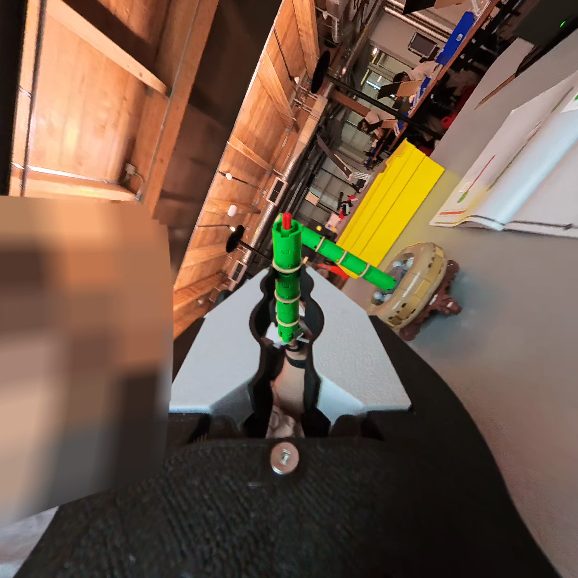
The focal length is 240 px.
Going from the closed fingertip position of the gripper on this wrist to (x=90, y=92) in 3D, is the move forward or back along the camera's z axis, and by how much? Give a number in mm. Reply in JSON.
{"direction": "forward", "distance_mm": 2131}

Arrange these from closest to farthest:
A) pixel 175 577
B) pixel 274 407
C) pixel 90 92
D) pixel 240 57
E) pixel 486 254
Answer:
1. pixel 175 577
2. pixel 486 254
3. pixel 274 407
4. pixel 90 92
5. pixel 240 57

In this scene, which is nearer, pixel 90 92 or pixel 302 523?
pixel 302 523

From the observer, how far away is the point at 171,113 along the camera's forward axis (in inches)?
109.04

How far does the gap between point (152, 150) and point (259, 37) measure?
1.681 meters

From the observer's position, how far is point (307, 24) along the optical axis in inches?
177.98

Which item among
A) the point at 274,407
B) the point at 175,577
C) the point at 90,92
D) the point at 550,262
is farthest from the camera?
the point at 90,92

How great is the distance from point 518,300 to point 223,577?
0.697 ft

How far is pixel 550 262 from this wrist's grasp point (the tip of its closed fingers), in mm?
172

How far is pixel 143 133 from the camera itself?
290.4cm

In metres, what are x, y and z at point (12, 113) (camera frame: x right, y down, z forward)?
(-1.816, -1.152, 1.591)

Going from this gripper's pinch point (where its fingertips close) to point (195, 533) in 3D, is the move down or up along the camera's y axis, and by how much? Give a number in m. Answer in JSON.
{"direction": "down", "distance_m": 0.054}

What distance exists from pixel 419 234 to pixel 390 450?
0.447 m

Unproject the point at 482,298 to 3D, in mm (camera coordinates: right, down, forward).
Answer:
(157, 8, 197)

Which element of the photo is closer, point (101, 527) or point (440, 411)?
point (101, 527)

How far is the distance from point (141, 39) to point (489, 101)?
343.7 cm

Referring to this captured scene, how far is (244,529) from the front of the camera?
4.1 centimetres

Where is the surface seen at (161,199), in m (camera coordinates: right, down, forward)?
(-1.639, -1.150, 3.125)

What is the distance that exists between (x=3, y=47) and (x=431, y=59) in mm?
4255

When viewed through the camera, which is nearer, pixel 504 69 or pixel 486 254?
pixel 486 254

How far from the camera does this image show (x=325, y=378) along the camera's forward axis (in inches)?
2.77

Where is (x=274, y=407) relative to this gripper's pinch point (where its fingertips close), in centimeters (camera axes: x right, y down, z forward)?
(-2.3, 21.4, 25.8)

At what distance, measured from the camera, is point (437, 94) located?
2.603 metres

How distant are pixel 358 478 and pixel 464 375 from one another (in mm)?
169

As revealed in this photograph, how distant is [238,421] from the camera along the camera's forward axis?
72mm

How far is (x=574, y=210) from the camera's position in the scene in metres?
0.161

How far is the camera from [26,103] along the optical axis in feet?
5.638
